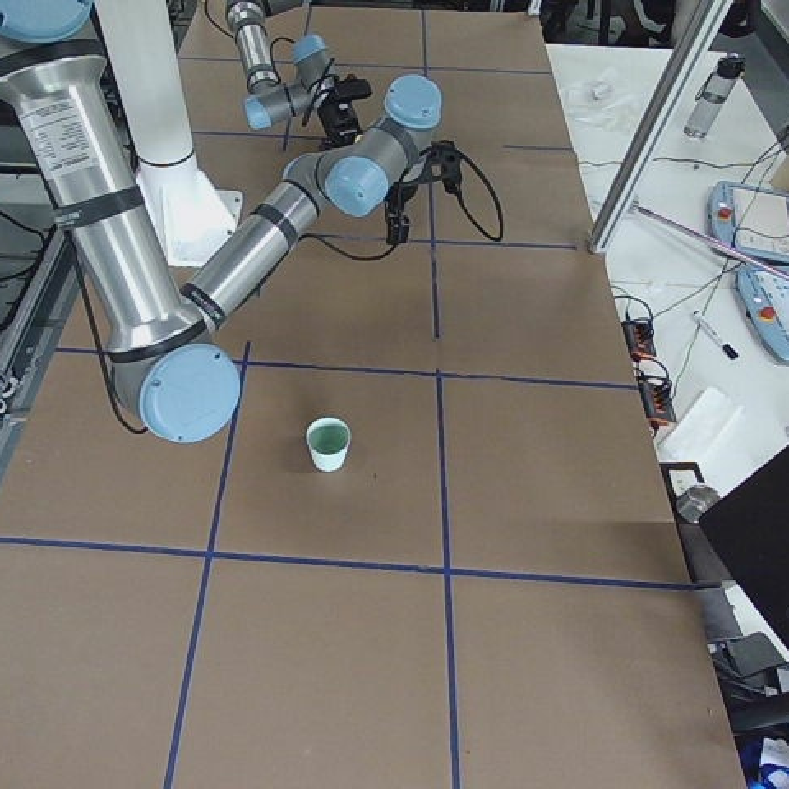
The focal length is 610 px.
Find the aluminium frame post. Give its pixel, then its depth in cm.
(702, 28), 101.6 cm
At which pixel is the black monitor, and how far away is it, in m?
(779, 539), 0.839 m
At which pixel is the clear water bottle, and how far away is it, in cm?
(717, 87), 181.4 cm
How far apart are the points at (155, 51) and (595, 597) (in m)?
1.204
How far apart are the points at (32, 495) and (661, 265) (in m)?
1.563
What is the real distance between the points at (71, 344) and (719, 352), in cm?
144.7
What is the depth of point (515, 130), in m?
1.739
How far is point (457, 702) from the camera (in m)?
0.896
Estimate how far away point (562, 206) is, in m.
1.549
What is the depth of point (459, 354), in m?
1.268
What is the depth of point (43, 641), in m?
0.944
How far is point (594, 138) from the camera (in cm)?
188.8
